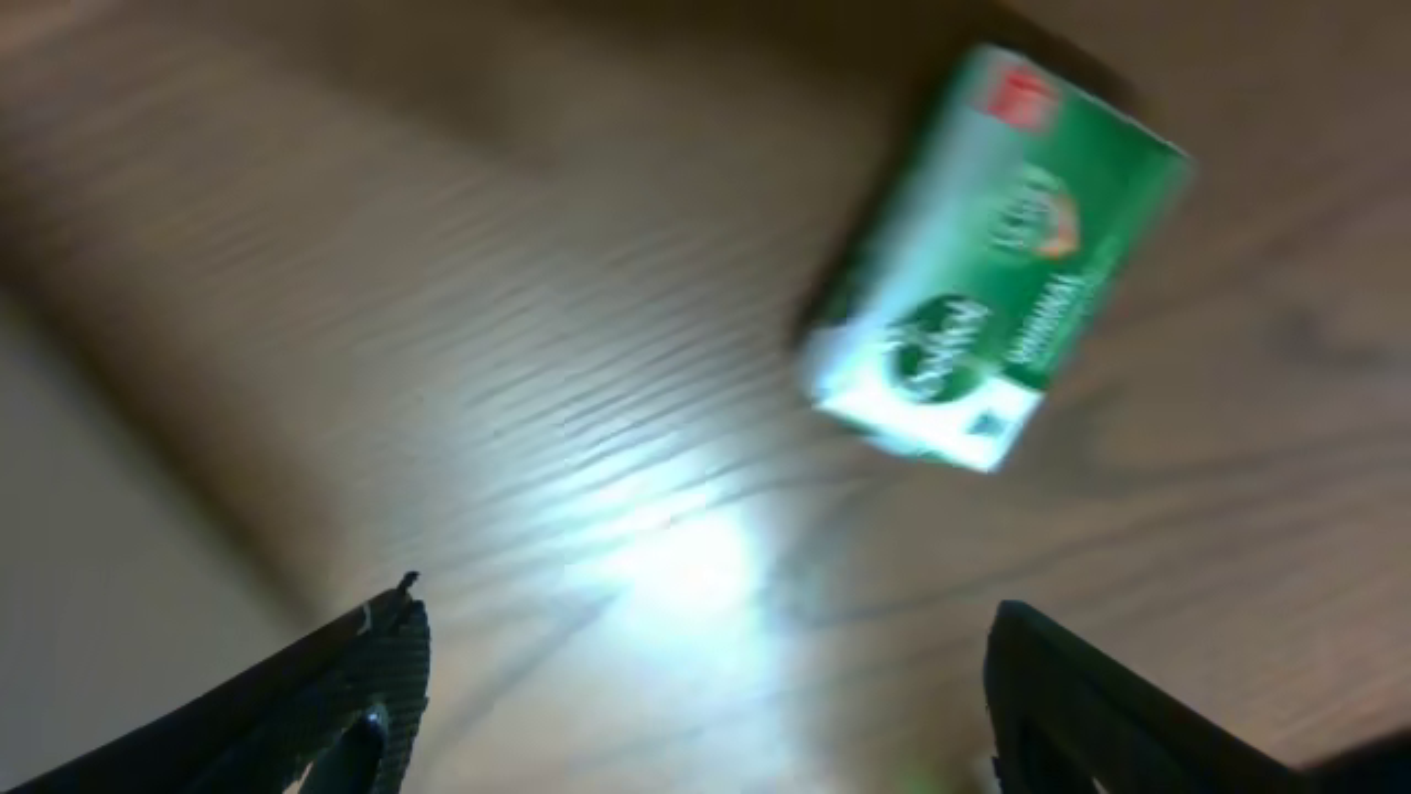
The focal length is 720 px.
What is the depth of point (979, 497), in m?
0.22
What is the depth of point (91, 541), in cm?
19.0
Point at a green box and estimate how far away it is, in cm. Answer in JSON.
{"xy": [995, 263], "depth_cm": 16.2}
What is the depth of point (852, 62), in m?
0.17
